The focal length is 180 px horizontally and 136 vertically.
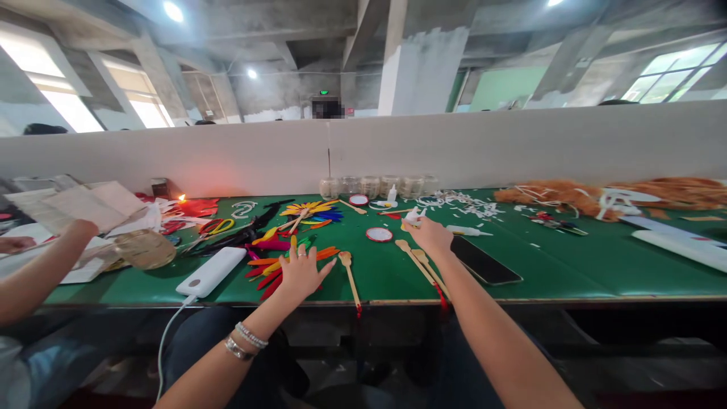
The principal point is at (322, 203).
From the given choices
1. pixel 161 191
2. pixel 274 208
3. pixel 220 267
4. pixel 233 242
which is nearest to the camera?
pixel 220 267

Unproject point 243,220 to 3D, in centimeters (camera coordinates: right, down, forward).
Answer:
(-29.0, 8.1, 65.6)

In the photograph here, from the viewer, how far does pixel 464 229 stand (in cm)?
51.3

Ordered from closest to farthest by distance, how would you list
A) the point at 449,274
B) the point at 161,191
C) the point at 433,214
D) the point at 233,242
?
1. the point at 449,274
2. the point at 233,242
3. the point at 433,214
4. the point at 161,191

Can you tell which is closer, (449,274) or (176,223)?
(449,274)

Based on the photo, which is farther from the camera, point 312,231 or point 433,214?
point 433,214

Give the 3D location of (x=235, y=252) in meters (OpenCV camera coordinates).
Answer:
(-0.226, 0.164, 0.463)

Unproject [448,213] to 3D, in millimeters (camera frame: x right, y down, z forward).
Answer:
(447, 46, 633)

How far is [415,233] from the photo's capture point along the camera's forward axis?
0.400m

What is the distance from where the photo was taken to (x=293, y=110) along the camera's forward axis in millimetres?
6627

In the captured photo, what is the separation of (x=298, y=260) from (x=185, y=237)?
0.444 meters

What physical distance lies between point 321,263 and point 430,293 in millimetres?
230

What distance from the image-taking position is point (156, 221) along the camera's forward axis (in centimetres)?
66.9

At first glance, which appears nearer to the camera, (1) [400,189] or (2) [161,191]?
(1) [400,189]

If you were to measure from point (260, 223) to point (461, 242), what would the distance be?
61.5cm

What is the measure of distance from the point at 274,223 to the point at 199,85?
7198 mm

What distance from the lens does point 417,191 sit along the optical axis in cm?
74.5

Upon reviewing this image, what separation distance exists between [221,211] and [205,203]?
16.3cm

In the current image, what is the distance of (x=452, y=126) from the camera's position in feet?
3.671

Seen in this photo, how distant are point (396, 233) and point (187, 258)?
0.583m

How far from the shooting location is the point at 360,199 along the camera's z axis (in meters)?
0.702

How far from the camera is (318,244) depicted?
49.4 centimetres

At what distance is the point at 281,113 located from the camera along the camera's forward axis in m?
6.425
